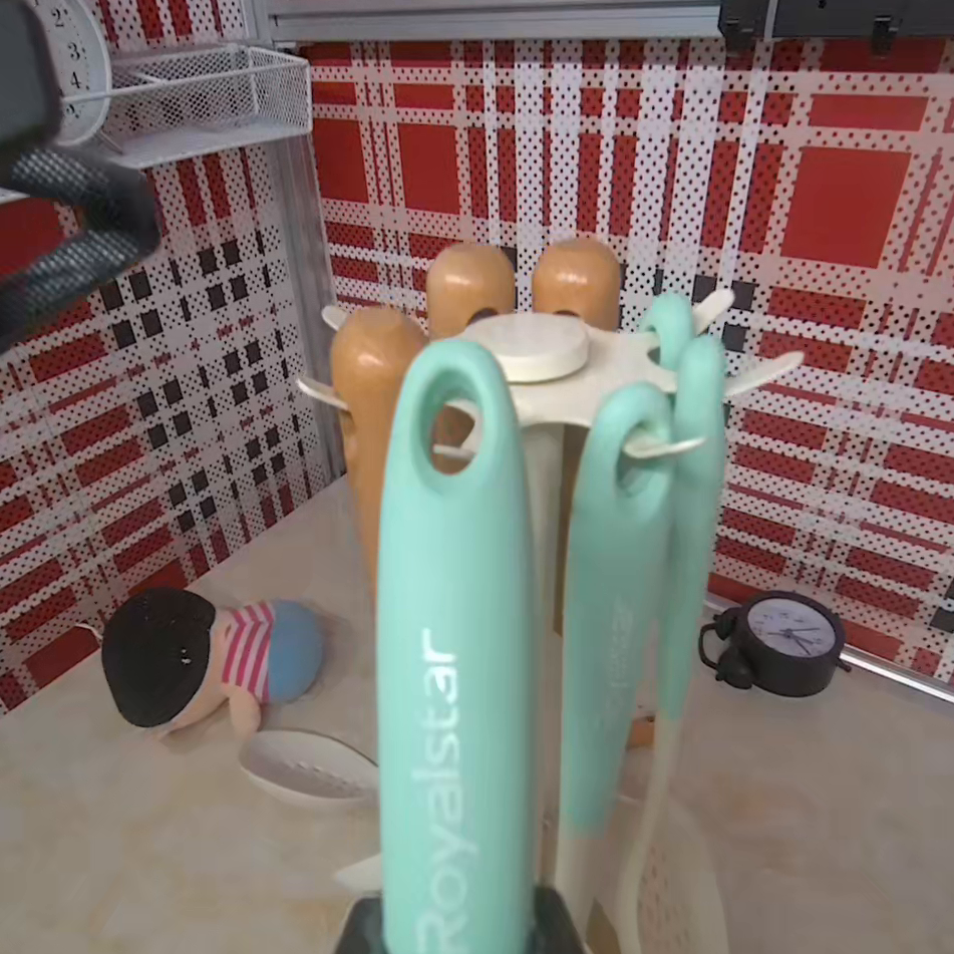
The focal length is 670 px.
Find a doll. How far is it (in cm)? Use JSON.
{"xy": [193, 656], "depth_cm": 55.2}
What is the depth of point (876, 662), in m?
0.610
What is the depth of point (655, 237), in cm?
56.7
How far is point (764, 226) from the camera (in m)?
0.516
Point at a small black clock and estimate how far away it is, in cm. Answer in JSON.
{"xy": [780, 631], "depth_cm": 60.2}
